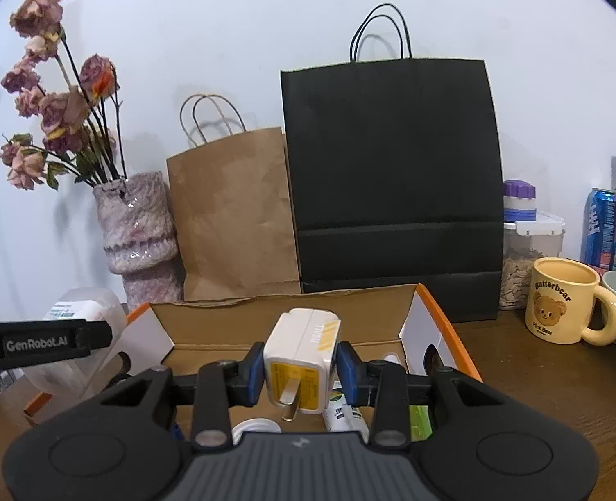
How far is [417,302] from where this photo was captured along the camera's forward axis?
0.996 feet

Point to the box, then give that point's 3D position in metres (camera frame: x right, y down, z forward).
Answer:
(223, 326), at (-0.104, 0.092, 0.354)

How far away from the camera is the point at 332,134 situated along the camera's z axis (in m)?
0.339

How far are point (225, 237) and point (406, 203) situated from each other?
259mm

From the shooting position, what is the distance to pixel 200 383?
0.251 feet

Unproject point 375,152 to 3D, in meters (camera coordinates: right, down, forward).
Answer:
(0.078, -0.114, 0.335)

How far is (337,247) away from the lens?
0.368 meters

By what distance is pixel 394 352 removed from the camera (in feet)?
1.030

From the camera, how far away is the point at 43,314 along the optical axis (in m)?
0.723

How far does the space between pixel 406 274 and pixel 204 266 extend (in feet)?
1.011

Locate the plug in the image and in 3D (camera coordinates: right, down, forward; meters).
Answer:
(302, 362), at (-0.002, 0.046, 0.120)

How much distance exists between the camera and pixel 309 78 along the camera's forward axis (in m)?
0.328

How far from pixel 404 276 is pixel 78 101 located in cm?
50.7

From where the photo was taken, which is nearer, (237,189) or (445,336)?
(445,336)

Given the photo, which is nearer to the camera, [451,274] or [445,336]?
[445,336]

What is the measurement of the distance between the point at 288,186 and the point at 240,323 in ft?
0.647

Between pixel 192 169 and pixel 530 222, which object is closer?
pixel 530 222

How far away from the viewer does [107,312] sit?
0.623 ft

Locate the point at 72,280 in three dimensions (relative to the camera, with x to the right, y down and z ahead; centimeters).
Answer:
(-63.6, 6.5, 64.2)
